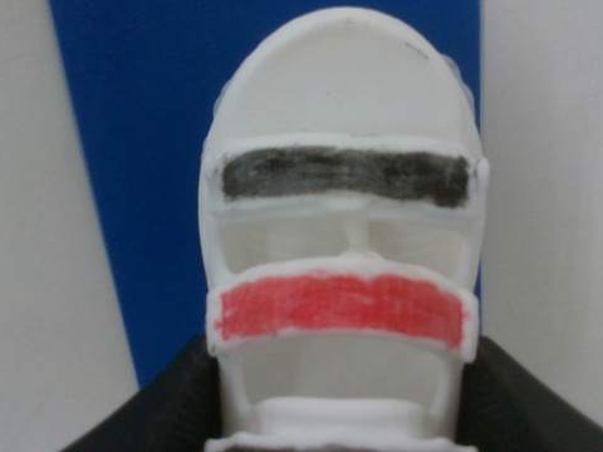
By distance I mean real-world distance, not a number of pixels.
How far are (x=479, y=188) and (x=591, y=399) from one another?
99 mm

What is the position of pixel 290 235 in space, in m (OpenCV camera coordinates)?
(-0.002, 0.002, 0.093)

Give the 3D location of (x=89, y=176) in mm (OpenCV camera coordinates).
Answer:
(-53, -13, 145)

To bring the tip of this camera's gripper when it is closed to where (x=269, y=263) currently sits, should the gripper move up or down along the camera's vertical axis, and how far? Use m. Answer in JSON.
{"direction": "up", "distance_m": 0.025}

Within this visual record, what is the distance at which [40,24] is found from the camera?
132 millimetres

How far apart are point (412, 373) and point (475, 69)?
0.083 meters

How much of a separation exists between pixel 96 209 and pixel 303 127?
77 mm

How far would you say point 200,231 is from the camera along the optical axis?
5.94 inches

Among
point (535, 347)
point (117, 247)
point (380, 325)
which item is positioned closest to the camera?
point (380, 325)

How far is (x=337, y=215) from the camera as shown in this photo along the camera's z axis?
9.0 centimetres

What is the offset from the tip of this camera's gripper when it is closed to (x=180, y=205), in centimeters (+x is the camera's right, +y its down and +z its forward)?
(-3.9, -3.7, 3.0)

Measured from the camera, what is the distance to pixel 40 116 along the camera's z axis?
0.453ft

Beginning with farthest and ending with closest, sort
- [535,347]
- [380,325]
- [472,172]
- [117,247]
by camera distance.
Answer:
[535,347]
[117,247]
[472,172]
[380,325]

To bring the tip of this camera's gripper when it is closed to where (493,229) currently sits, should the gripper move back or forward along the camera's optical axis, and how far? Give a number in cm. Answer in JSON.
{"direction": "forward", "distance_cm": 4.0}

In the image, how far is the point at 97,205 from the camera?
147mm

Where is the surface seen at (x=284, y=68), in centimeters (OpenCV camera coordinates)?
(-0.3, -2.7, 9.8)

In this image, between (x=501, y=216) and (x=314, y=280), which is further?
(x=501, y=216)

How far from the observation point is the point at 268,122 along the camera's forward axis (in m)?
0.095

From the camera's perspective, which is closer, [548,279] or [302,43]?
[302,43]

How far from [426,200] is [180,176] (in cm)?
7.5

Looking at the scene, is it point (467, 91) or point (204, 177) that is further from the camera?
point (467, 91)

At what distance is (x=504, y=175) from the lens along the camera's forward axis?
0.152 metres

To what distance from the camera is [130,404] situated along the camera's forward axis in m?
0.086

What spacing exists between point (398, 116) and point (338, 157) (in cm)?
1.4

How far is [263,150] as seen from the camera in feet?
0.301

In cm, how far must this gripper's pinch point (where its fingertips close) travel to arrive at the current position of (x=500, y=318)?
7.2
